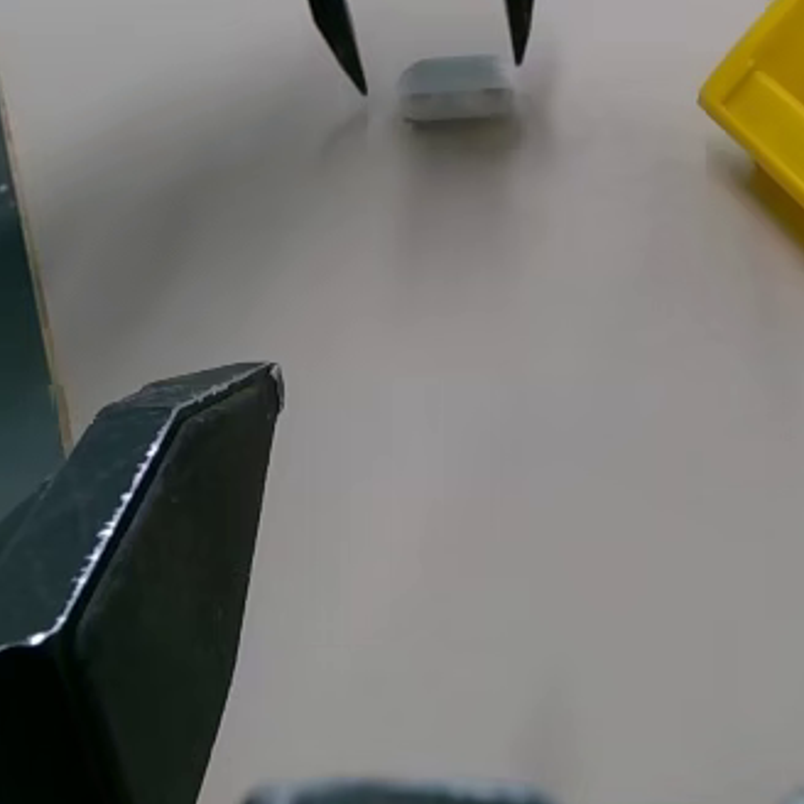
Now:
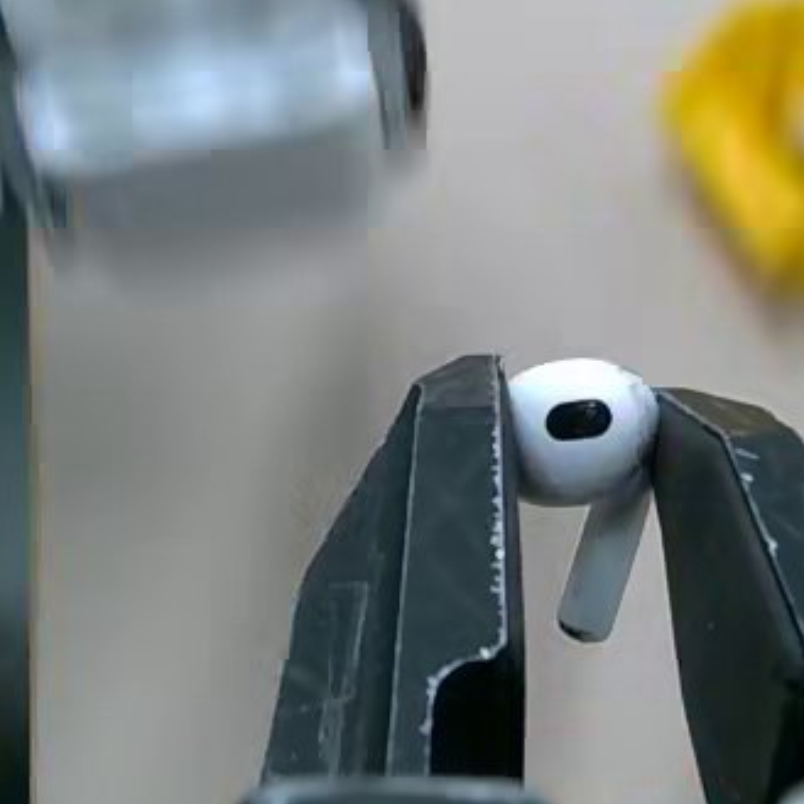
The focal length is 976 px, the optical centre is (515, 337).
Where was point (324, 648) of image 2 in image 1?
on the gripper
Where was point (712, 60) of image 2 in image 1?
[762, 40]
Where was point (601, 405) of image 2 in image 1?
moved
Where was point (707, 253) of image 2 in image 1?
[776, 249]
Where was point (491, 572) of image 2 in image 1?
on the gripper
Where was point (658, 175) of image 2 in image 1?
[705, 167]
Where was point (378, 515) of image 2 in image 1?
on the gripper
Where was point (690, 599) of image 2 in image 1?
on the gripper
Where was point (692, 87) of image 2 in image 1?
[742, 70]
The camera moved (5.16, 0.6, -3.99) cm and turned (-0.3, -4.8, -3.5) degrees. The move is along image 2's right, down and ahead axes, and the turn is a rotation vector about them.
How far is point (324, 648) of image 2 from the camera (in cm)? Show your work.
In image 1: it moves with the camera, so can't triangulate
Estimated depth ≈ 6.0 cm
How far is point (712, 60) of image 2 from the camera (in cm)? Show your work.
In image 1: (762, 40)
Lens distortion: small
Without the rotation = (762, 40) rotated by (0.3, 4.8, 3.5) degrees = (870, 45)
Parallax in x = 870 - 712 = 158 px
Pixels from centre = 870 - 515 = 355 px
Depth = (focal length * move right - pixels from centre * move ahead) / parallax = (976 * 5.16 - 355 * (-3.99)) / 158 = (5036.16 - (-1416.45)) / 158 = 6452.61 / 158 = 40.8 cm
